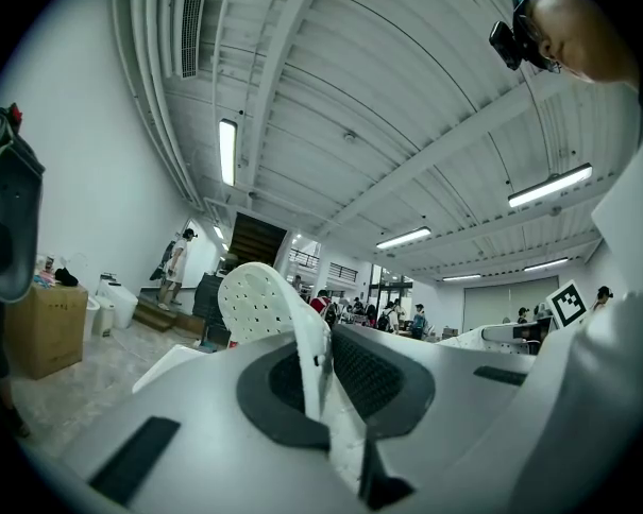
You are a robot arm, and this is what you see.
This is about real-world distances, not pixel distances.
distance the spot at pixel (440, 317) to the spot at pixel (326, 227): 17.1 feet.
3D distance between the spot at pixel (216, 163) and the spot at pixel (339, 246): 10.0 feet.
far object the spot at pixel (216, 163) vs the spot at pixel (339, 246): The spot at pixel (339, 246).
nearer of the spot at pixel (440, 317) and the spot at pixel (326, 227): The spot at pixel (326, 227).
